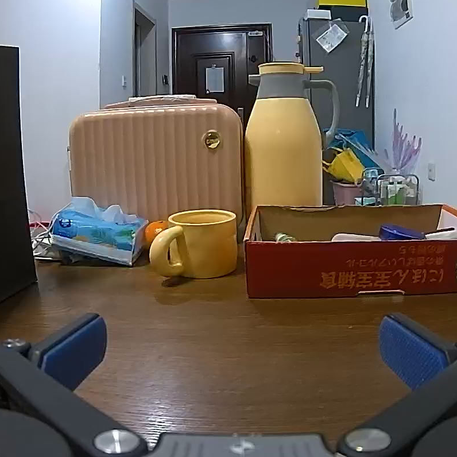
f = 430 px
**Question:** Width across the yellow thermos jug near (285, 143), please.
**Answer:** In reality, the yellow thermos jug near (285, 143) is 15.6 cm wide.

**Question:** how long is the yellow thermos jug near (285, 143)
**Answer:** Lengthwise, the yellow thermos jug near (285, 143) comes in at around 24.8 cm.

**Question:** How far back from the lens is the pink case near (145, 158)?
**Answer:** The pink case near (145, 158) has a depth from the camera of 70.7 cm.

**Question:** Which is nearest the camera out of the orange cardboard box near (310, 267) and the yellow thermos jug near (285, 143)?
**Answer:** Between the orange cardboard box near (310, 267) and the yellow thermos jug near (285, 143), the one closer to the camera is the orange cardboard box.

